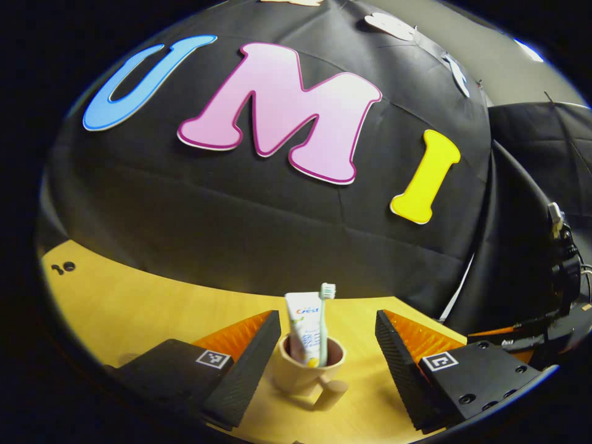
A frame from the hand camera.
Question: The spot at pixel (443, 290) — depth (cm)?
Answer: The spot at pixel (443, 290) sits about 59.0 cm away.

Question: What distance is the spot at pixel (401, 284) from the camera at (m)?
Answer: I'd say 0.526 m.

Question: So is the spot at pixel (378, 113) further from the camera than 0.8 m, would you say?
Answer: No

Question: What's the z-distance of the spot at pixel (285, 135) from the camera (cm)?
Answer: 34.4 cm, roughly.

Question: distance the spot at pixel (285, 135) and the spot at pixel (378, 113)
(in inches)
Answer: Close to 9.6 in.

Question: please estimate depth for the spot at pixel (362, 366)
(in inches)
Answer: I'd say 8.4 in.

